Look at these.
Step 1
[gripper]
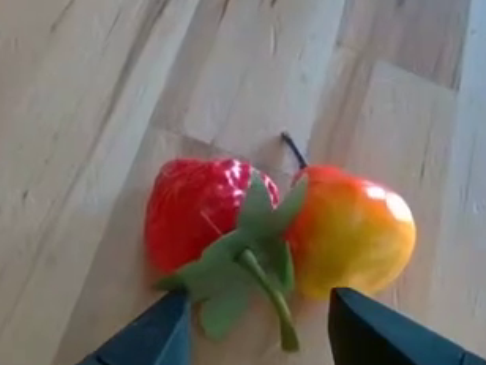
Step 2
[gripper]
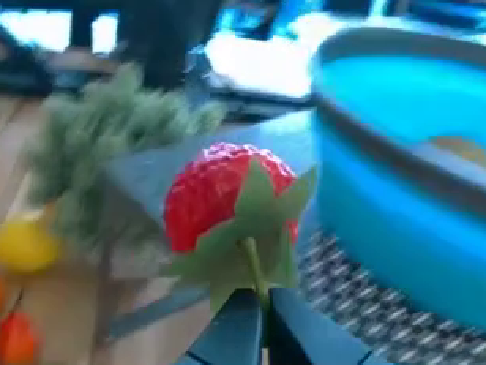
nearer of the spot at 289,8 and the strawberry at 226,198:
The strawberry at 226,198
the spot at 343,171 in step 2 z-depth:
20.3 centimeters
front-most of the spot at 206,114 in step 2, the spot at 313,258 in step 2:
The spot at 313,258 in step 2
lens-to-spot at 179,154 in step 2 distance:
29.4 centimeters
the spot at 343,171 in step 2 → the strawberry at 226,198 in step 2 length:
9.7 centimeters
